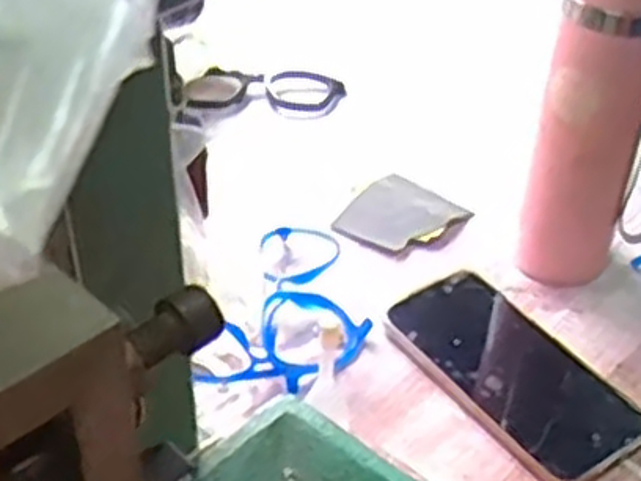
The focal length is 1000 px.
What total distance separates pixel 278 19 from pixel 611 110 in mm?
830

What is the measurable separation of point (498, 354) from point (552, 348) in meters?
0.03

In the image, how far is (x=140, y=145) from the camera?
348mm

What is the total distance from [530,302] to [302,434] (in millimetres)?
229

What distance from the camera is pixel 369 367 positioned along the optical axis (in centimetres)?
59.3

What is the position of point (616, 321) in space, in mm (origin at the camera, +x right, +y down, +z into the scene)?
(187, 51, 626)

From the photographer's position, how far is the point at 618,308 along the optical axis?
0.64 meters

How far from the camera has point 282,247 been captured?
669 mm

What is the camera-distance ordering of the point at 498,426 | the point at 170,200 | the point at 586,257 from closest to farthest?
the point at 170,200 < the point at 498,426 < the point at 586,257

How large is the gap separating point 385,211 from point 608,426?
0.23 metres

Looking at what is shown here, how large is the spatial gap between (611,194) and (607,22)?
0.12m

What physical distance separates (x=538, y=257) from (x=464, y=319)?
7.8 cm

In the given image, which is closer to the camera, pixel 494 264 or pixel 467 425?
pixel 467 425

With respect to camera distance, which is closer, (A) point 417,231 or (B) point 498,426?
(B) point 498,426

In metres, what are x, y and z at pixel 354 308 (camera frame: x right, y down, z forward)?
(0.021, 0.042, 0.613)

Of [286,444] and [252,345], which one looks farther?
[252,345]

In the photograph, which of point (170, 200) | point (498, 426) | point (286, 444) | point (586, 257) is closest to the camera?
point (170, 200)

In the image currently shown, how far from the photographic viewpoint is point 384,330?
0.60m

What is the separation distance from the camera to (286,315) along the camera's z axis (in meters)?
0.61

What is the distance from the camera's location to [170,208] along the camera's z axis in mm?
368

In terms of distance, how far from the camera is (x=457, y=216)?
697 mm

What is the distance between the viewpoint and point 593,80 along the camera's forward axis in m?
0.57

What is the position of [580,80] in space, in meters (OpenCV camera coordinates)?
(0.148, -0.090, 0.574)
